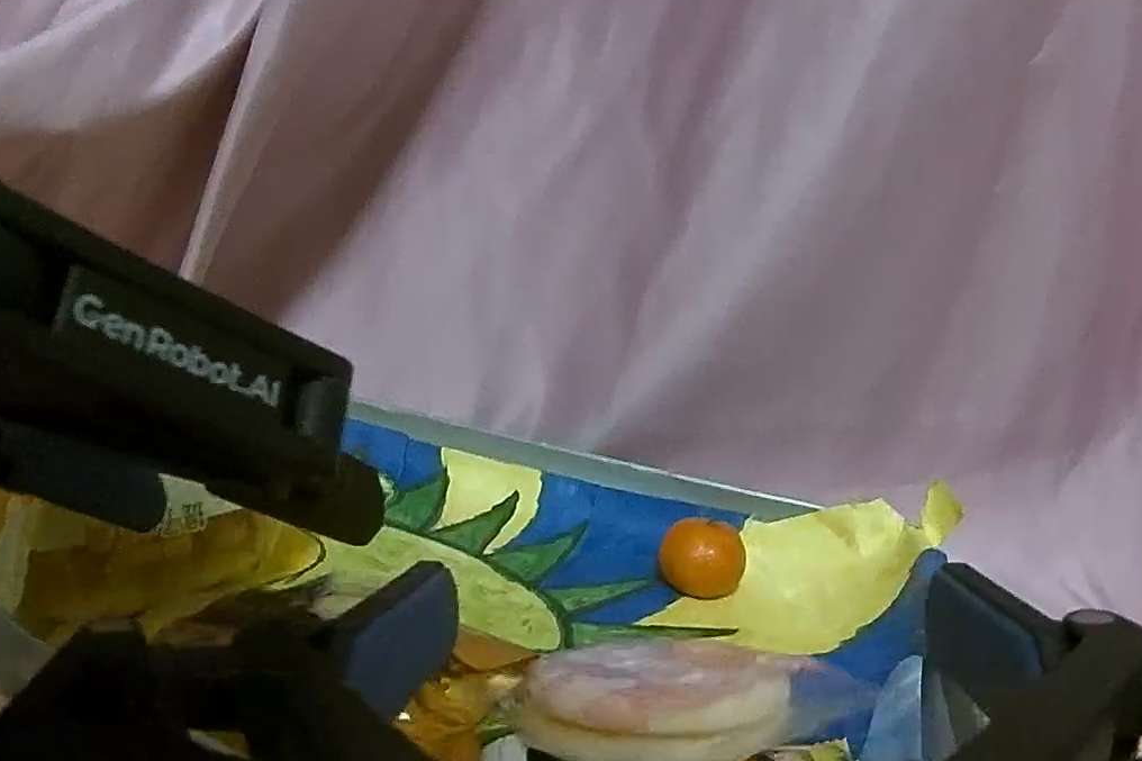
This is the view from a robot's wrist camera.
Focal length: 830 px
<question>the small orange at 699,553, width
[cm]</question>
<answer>3 centimeters.</answer>
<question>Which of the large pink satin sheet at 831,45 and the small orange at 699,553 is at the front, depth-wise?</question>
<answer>The small orange.</answer>
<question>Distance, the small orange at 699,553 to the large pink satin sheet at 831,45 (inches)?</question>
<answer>10 inches.</answer>
